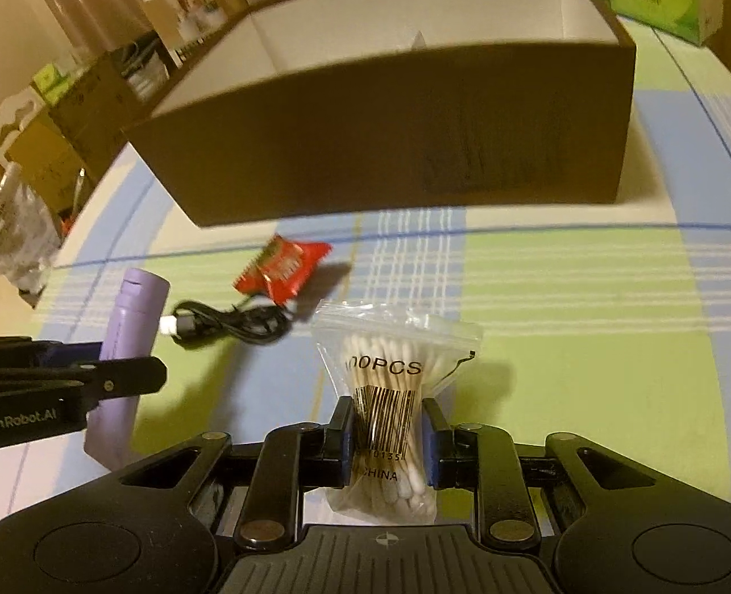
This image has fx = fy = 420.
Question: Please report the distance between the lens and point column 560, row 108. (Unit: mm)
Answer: The depth is 197 millimeters.

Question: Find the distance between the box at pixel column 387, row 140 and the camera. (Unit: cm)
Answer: The depth is 24.5 centimeters.

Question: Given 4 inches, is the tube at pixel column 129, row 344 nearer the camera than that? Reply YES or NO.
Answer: NO

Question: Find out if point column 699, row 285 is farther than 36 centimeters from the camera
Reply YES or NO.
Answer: NO

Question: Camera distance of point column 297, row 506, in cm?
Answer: Approximately 6.5 centimeters.

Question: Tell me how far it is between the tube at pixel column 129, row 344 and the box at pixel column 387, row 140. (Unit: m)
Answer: My estimate is 0.189 meters.

